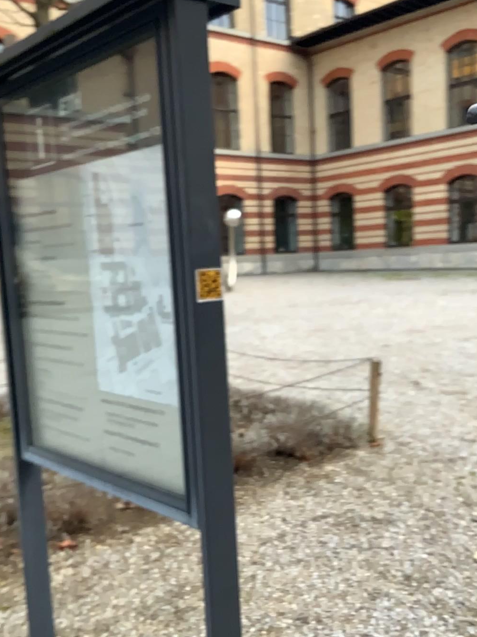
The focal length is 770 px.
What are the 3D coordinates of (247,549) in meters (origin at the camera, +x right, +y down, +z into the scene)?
(0.04, 1.10, 3.64)

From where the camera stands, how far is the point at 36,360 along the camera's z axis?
2.33 meters

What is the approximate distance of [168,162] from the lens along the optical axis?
157 centimetres

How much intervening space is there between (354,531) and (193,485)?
2.22m

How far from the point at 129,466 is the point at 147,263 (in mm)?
531

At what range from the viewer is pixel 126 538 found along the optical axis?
3743mm

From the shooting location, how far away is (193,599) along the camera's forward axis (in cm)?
308

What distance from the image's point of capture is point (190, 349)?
5.40 feet

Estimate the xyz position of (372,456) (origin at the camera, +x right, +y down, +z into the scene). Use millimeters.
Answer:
(858, 881, 4853)

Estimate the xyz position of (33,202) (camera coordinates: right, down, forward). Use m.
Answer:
(-0.60, -0.34, 2.27)

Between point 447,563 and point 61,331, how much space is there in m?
2.07

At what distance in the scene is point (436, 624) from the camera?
9.15ft

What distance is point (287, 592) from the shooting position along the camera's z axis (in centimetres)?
314

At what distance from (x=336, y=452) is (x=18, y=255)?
3.05 metres

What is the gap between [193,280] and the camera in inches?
63.4

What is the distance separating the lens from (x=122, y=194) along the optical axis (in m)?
1.86
